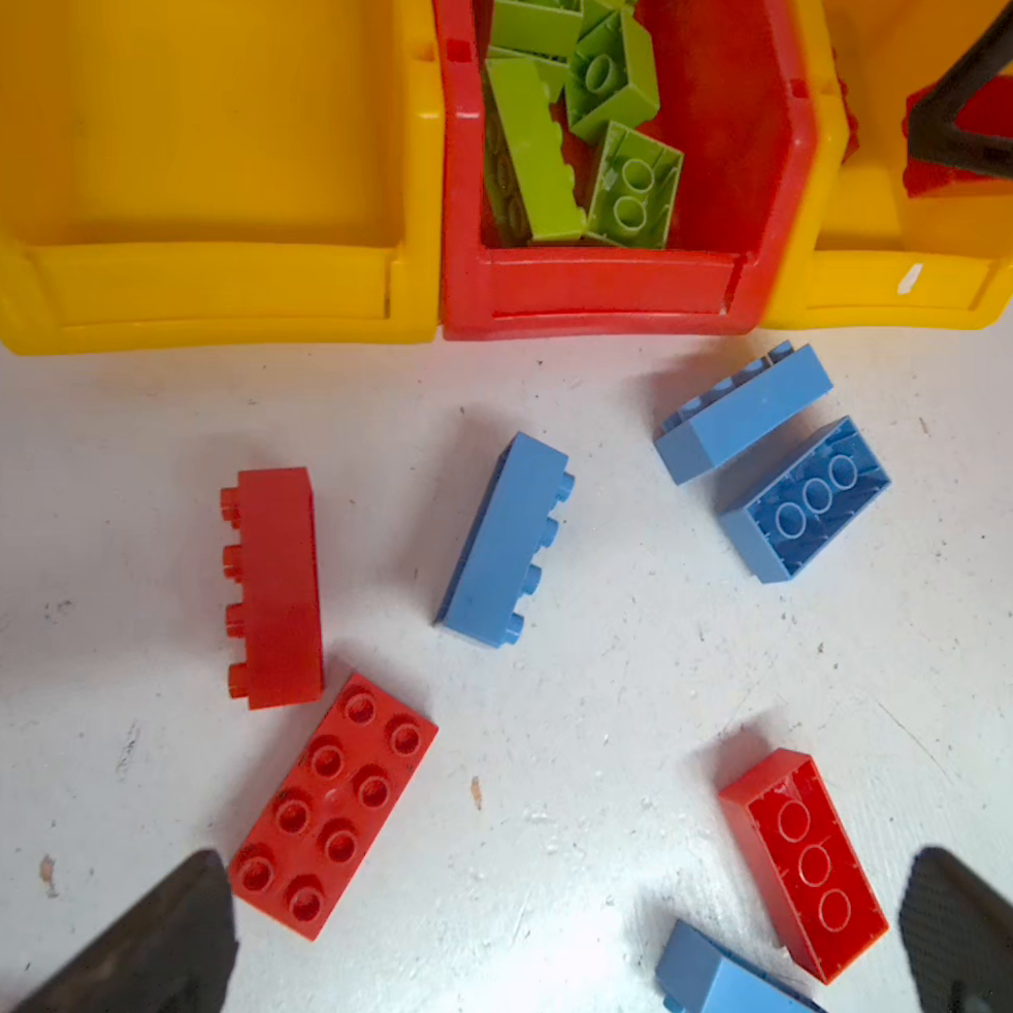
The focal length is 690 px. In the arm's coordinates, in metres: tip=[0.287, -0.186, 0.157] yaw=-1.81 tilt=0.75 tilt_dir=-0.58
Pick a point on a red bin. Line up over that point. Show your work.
Red bin: pixel (592, 301)
Spot straight below the gripper: (429, 768)
Offset right in the image ≈ 0.044 m
Offset up in the image ≈ 0.145 m
Image right, in the arm's axes = (cos(yaw), sin(yaw)) = (cos(-1.81), sin(-1.81)) = (-0.237, -0.972)
Image up, in the arm's axes = (-sin(yaw), cos(yaw)) = (0.972, -0.237)
Move = offset right × image right + offset up × image up = 0.044 × (-0.237, -0.972) + 0.145 × (0.972, -0.237) = (0.131, -0.077) m
Goal = tip + move = (0.287, -0.186) + (0.131, -0.077) = (0.418, -0.263) m
Distance to move = √(0.131² + (-0.077)²) = 0.152 m
Lined up already (within 0.02 m)? 0.152 ≥ 0.02, so no
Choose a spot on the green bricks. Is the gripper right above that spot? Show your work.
Green bricks: pixel (533, 149)
Spot straight below the gripper: (429, 768)
Offset right in the image ≈ 0.022 m
Offset up in the image ≈ 0.195 m
Image right, in the arm's axes = (cos(yaw), sin(yaw)) = (cos(-1.81), sin(-1.81)) = (-0.237, -0.972)
Image up, in the arm's axes = (-sin(yaw), cos(yaw)) = (0.972, -0.237)
Move = offset right × image right + offset up × image up = 0.022 × (-0.237, -0.972) + 0.195 × (0.972, -0.237) = (0.184, -0.068) m
Goal = tip + move = (0.287, -0.186) + (0.184, -0.068) = (0.471, -0.254) m
Distance to move = √(0.184² + (-0.068)²) = 0.196 m
Lined up (within 0.02 m)? 0.196 ≥ 0.02, so no
